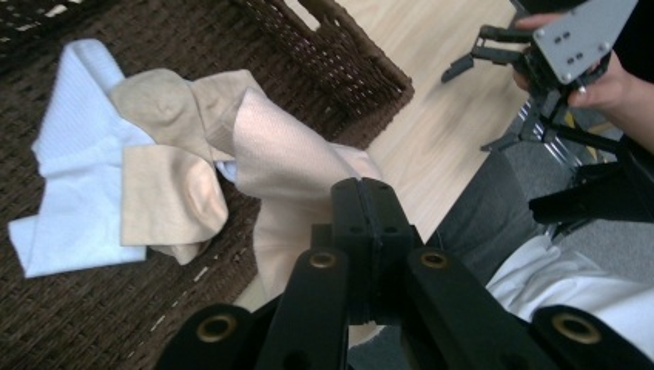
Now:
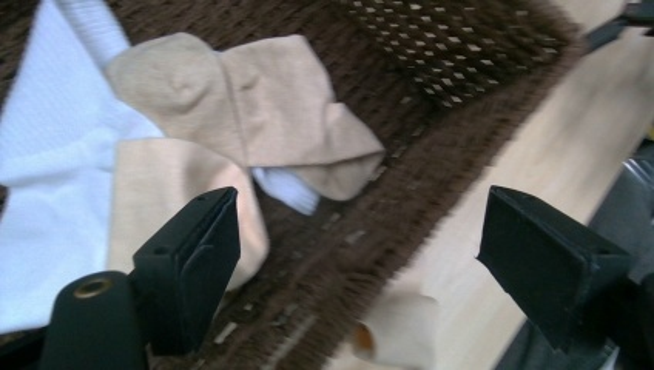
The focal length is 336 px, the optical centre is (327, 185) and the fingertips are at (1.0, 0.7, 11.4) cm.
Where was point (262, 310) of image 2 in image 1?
[225, 254]
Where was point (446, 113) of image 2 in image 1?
[354, 120]
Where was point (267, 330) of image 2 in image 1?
[228, 263]
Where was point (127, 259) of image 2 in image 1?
[135, 224]
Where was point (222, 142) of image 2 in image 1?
[194, 145]
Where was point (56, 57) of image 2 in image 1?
[77, 90]
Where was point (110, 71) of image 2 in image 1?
[113, 97]
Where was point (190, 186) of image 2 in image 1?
[175, 175]
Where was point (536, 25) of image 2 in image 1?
[388, 77]
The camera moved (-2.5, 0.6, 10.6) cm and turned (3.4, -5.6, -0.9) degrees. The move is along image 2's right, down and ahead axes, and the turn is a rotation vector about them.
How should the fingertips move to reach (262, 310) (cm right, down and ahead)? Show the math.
Match in image 1: (225, 254)
Lens distortion: small
With the camera's turn undone = (225, 254) rotated by (-3.4, 5.6, 0.9) degrees = (258, 272)
Disparity in y = 272 - 310 = -38 px
Pixels from centre = 272 - 185 = 87 px
Depth = (focal length * move down - pixels from centre * move ahead) / disparity = (336 * 0.6 - 87 * 10.6) / (-38) = (201.6 - 922.2) / (-38) = -720.6 / (-38) = 19.0 cm
Right of the camera = (x - centre x) * depth / focal length = (262 - 327) * 19.0 / 336 = -3.7 cm
Down from the camera = (y - centre y) * depth / focal length = (310 - 185) * 19.0 / 336 = 7.1 cm
Offset = (right, down, depth) - fingertips = (-3.7, 7.1, 19.0) - (1.0, 0.7, 11.4) = (-4.7, 6.4, 7.6) cm
Between the fingers? no
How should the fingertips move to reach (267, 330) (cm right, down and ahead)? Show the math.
Match in image 1: (228, 263)
Lens distortion: small
With the camera's turn undone = (228, 263) rotated by (-3.4, 5.6, 0.9) degrees = (260, 281)
Disparity in y = 281 - 330 = -49 px
Pixels from centre = 281 - 185 = 96 px
Depth = (focal length * move down - pixels from centre * move ahead) / disparity = (336 * 0.6 - 96 * 10.6) / (-49) = (201.6 - 1017.6) / (-49) = -816 / (-49) = 16.7 cm
Right of the camera = (x - centre x) * depth / focal length = (267 - 327) * 16.7 / 336 = -3.0 cm
Down from the camera = (y - centre y) * depth / focal length = (330 - 185) * 16.7 / 336 = 7.2 cm
Offset = (right, down, depth) - fingertips = (-3.0, 7.2, 16.7) - (1.0, 0.7, 11.4) = (-4.0, 6.5, 5.3) cm
Between the fingers? no
